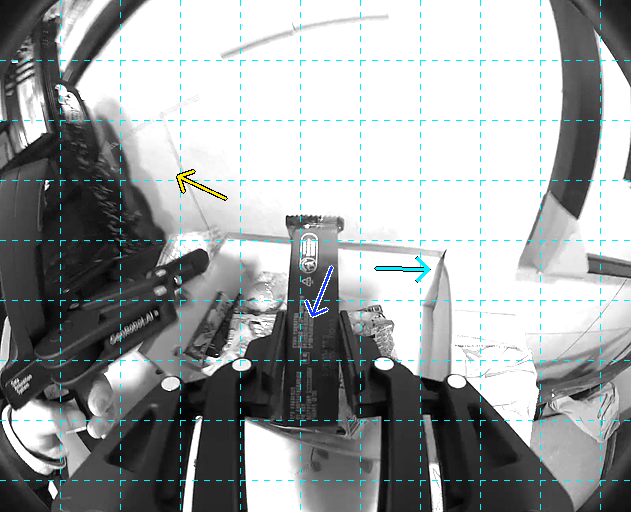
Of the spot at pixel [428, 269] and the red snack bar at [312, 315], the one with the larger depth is the spot at pixel [428, 269].
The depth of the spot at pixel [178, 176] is thirty-two centimetres.
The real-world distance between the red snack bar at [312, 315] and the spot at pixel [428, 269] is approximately twenty-two centimetres.
